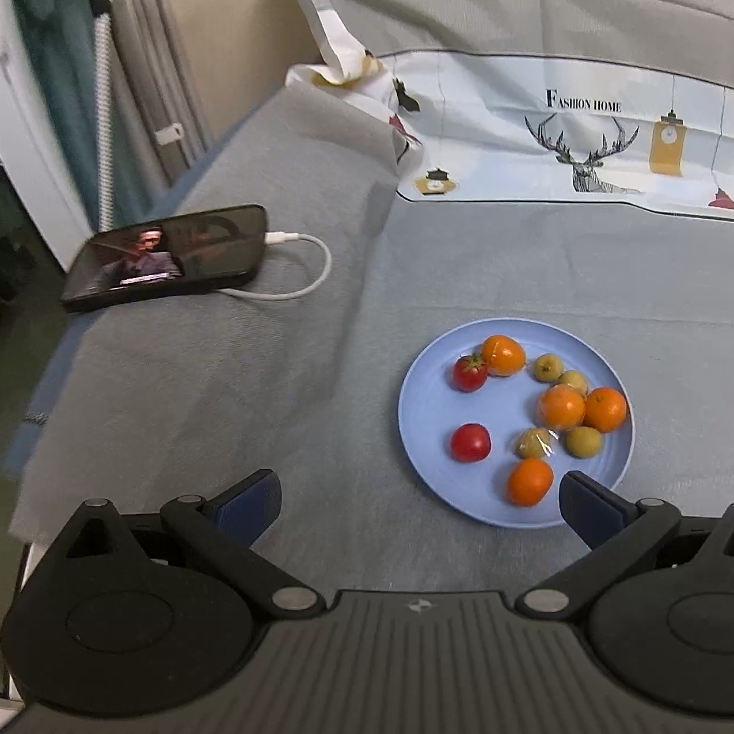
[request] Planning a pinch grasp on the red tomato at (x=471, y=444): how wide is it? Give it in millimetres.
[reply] My estimate is 30 millimetres.
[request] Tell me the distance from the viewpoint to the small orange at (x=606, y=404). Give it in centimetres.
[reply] About 32.1 centimetres.
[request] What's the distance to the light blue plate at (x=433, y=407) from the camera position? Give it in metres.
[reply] About 0.351 metres from the camera.
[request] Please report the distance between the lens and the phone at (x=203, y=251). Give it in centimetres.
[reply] Around 24.5 centimetres.
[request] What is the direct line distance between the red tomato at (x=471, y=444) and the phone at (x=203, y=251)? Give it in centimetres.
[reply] Roughly 23.3 centimetres.
